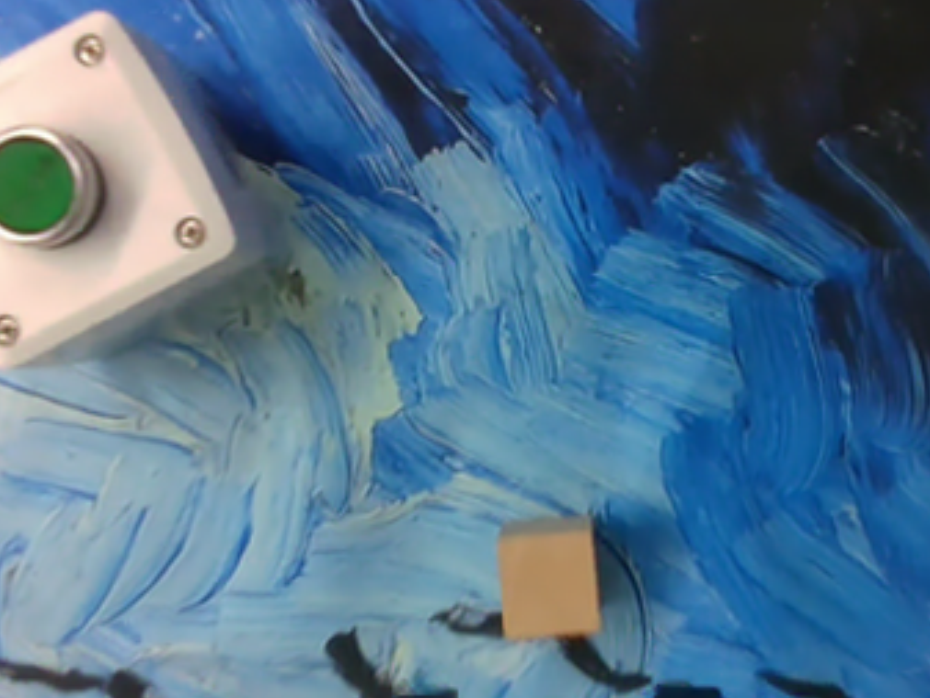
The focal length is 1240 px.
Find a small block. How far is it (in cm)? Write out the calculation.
Location: (547, 553)
Edges: (544, 520), (553, 635)
Size in pixels = √((553 - 544)² + (635 - 520)²) = 115 px
Physical size ≈ 3.4 cm
Depth = focal length · physical size / size in pixels = 1240 · 3.4 / 115 = 36.7 cm
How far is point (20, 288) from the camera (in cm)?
31.2
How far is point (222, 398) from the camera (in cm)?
38.7
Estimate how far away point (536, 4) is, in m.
0.385
